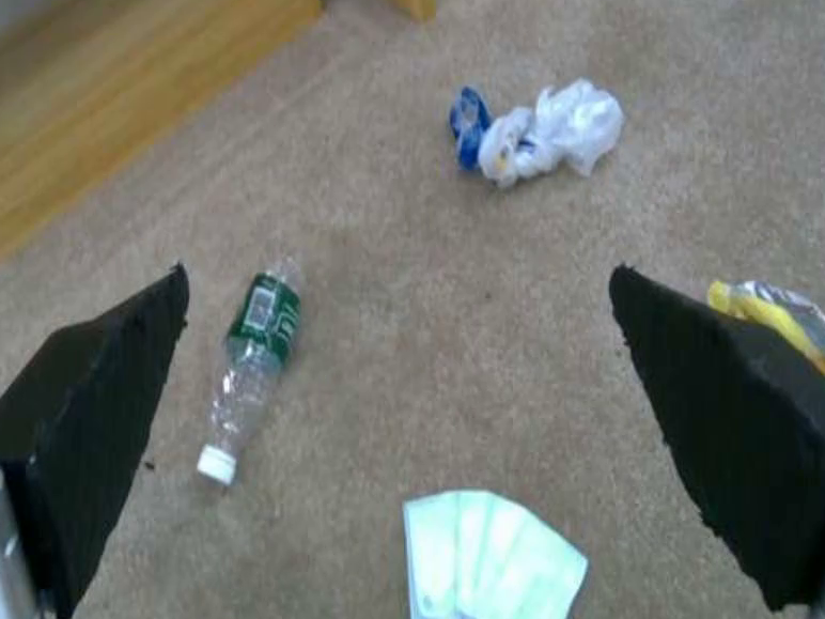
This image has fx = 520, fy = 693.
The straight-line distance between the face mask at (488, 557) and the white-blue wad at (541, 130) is 11.6 in.
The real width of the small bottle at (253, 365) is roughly 1.7 in.
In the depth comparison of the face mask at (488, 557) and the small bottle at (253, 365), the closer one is the face mask.
